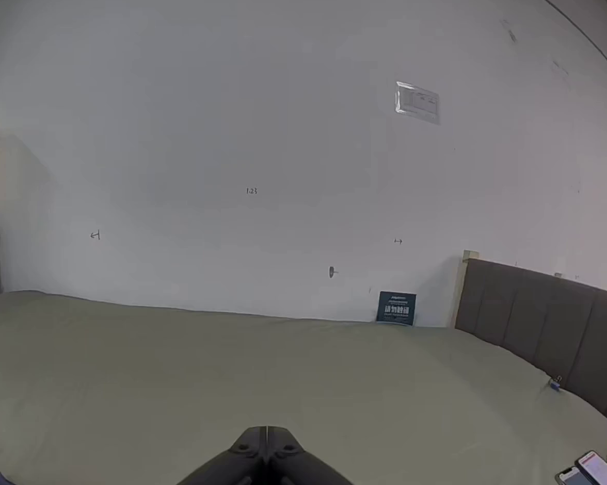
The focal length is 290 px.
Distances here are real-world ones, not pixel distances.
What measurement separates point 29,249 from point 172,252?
737mm

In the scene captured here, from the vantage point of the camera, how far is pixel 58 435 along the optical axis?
255 millimetres

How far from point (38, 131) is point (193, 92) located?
767 millimetres

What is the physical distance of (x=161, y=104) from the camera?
40.27 inches

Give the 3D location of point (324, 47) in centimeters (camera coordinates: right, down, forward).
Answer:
(11.0, -85.1, 111.2)

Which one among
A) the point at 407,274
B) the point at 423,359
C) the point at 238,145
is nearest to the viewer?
the point at 423,359

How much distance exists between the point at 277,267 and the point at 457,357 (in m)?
0.71

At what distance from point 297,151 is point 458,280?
34.25 inches

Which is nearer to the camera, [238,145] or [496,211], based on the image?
[238,145]

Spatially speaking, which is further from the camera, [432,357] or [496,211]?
[496,211]

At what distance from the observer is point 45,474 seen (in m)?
0.18

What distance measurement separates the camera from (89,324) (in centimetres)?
70.3

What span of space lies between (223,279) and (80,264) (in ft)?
2.08

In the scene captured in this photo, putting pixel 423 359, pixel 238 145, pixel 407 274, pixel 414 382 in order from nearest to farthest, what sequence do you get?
pixel 414 382 → pixel 423 359 → pixel 238 145 → pixel 407 274

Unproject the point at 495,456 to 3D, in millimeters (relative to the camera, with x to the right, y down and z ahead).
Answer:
(338, 329, 332)

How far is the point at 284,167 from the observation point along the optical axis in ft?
3.64

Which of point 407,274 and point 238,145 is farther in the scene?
point 407,274

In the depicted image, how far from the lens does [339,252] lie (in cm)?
115.6

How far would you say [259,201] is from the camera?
1100 mm

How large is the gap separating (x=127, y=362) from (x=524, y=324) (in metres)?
1.14

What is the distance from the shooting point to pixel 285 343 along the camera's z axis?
2.592ft

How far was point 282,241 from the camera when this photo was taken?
111.8cm

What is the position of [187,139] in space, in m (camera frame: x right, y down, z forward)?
(-0.433, -0.415, 1.046)
